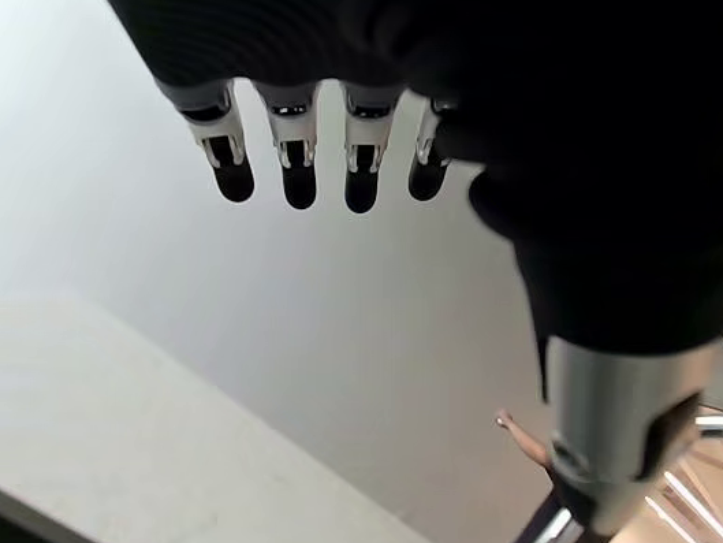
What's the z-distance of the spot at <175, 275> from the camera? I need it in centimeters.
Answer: The camera is 74.3 cm from the spot at <175, 275>.
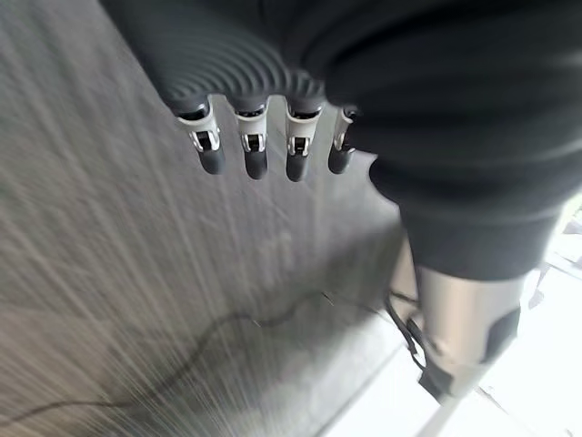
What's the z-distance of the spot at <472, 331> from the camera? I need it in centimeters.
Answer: The camera is 6.6 cm from the spot at <472, 331>.
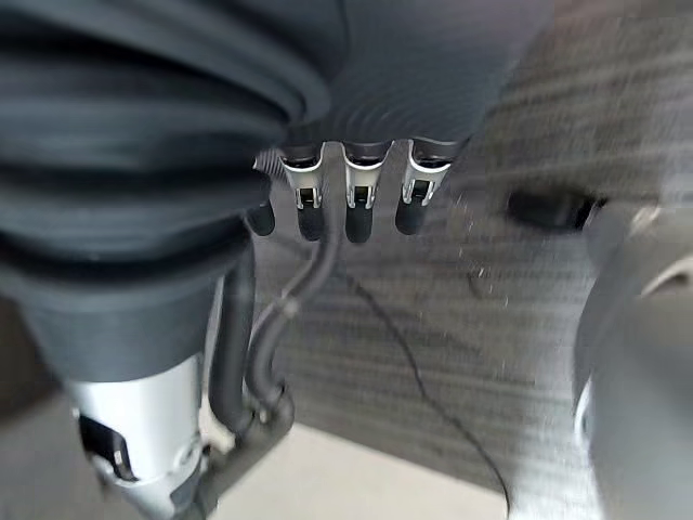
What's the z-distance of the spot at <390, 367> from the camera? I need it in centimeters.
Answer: The camera is 70.0 cm from the spot at <390, 367>.
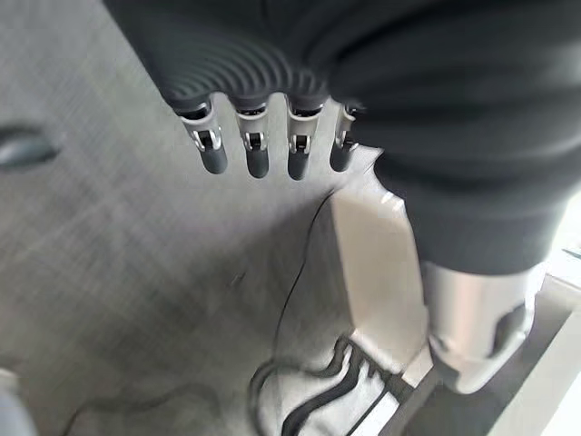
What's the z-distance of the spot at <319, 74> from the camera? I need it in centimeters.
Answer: The camera is 6.4 cm from the spot at <319, 74>.
